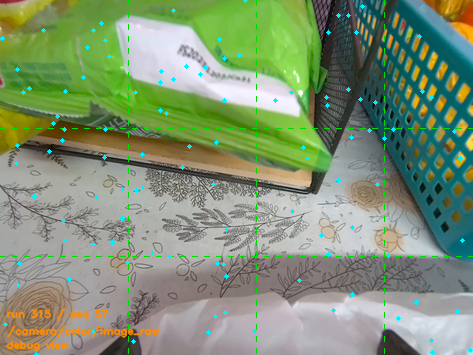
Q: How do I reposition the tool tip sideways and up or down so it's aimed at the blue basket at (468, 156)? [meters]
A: 0.118 to the right, then 0.049 up
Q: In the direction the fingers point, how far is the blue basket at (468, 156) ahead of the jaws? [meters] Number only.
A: 0.069
